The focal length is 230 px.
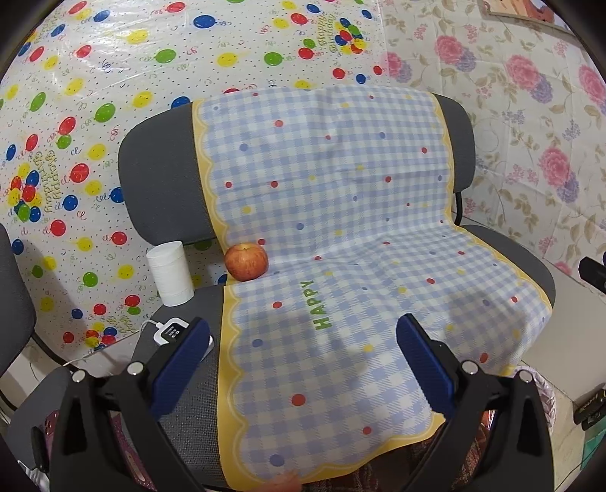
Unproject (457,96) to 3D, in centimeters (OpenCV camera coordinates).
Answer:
(48.3, -49.6, 48.0)

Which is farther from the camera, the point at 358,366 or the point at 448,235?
the point at 448,235

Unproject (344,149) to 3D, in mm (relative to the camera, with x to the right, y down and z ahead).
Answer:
(83, -209, 424)

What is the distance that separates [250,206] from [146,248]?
1.013 ft

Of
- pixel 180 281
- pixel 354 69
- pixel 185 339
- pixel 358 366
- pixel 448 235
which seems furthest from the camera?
pixel 354 69

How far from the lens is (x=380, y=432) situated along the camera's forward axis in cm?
18.0

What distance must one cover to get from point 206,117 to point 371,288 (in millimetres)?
422

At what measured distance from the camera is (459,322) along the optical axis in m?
0.271

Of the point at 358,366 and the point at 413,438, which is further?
the point at 358,366

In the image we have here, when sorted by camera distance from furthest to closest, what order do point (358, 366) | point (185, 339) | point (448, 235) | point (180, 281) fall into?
point (448, 235)
point (180, 281)
point (358, 366)
point (185, 339)

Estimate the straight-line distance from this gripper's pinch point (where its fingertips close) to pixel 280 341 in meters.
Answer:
0.196

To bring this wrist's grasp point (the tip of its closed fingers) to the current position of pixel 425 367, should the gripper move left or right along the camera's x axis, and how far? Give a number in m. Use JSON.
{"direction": "right", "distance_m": 0.049}

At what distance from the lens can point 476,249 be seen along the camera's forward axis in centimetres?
42.3

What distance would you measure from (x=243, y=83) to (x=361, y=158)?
341mm

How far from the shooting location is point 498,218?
0.541m

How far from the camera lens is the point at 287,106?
37.2 cm

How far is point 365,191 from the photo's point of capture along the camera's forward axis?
0.469 meters

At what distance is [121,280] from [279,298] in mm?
449

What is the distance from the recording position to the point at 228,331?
1.091 ft

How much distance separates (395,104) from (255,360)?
0.571 metres

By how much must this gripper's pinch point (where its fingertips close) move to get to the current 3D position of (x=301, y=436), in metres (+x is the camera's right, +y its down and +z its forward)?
(0.000, 0.152, 0.058)

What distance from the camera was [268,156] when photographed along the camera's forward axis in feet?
1.283

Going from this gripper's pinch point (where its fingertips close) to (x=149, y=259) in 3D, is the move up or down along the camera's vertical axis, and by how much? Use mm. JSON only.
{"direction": "up", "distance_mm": 29}

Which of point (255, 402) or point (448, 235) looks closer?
point (255, 402)

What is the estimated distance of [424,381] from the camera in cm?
7.5

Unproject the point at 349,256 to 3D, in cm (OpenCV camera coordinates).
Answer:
(9.8, 0.2, 47.9)

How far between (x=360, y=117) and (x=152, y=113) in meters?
0.453
